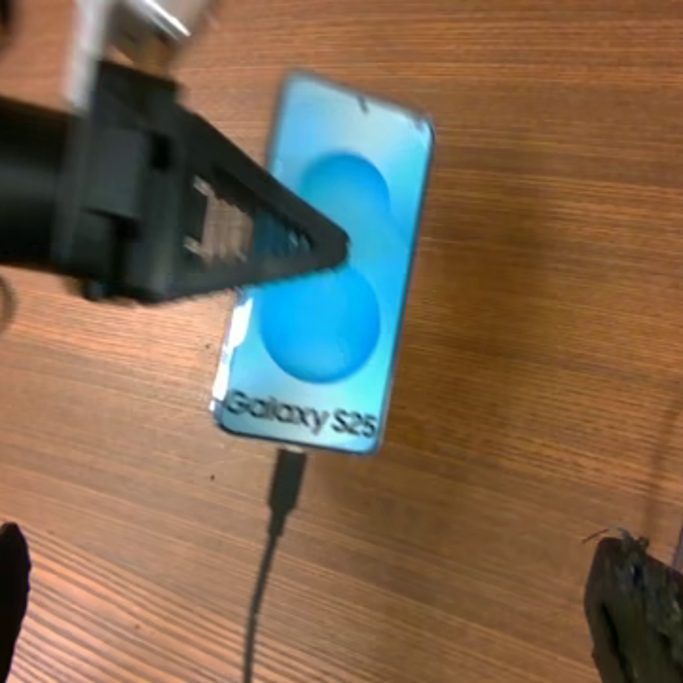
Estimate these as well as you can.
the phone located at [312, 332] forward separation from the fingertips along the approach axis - 153 millimetres
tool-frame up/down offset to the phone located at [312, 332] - down 29 millimetres
